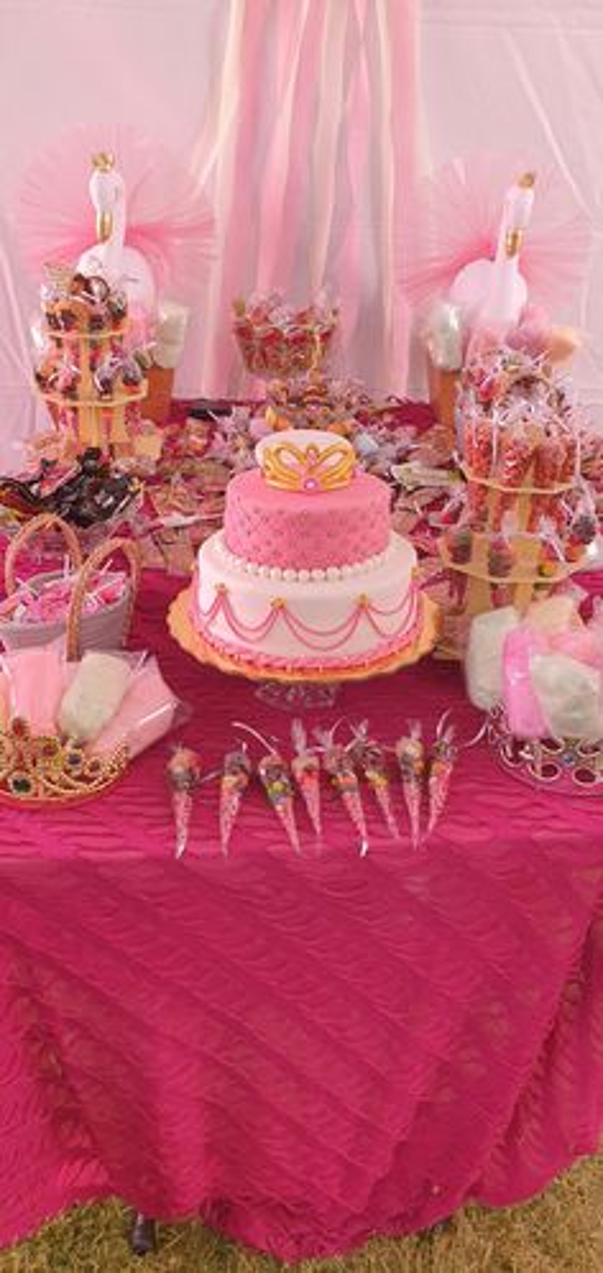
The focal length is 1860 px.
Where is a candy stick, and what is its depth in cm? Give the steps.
Location: (412, 775)
Edge pixels: (410, 722), (415, 847)
Span in pixels = sqrt((415 - 410)^2 + (847 - 722)^2) = 125 px
Actual span ≈ 14.4 cm
Distance = focal length * actual span / span in pixels = 1860 * 14.4 / 125 = 214.3 cm
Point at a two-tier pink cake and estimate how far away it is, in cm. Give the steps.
Location: (307, 563)
Edge pixels: (295, 430), (318, 668)
Span in pixels = sqrt((318 - 295)^2 + (668 - 430)^2) = 239 px
Actual span ≈ 28.1 cm
Distance = focal length * actual span / span in pixels = 1860 * 28.1 / 239 = 218.7 cm
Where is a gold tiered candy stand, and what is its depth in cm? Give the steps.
Location: (522, 550)
Edge pixels: (453, 658), (537, 486)
Span in pixels = sqrt((537 - 453)^2 + (658 - 486)^2) = 191 px
Actual span ≈ 24.6 cm
Distance = focal length * actual span / span in pixels = 1860 * 24.6 / 191 = 239.6 cm
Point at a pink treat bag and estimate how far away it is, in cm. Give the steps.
Location: (522, 683)
Edge pixels: (519, 627), (525, 737)
Span in pixels = sqrt((525 - 519)^2 + (737 - 627)^2) = 110 px
Actual span ≈ 12.7 cm
Distance = focal length * actual span / span in pixels = 1860 * 12.7 / 110 = 214.7 cm
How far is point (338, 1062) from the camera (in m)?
2.228
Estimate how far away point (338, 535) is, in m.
2.186
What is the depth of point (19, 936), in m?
2.084
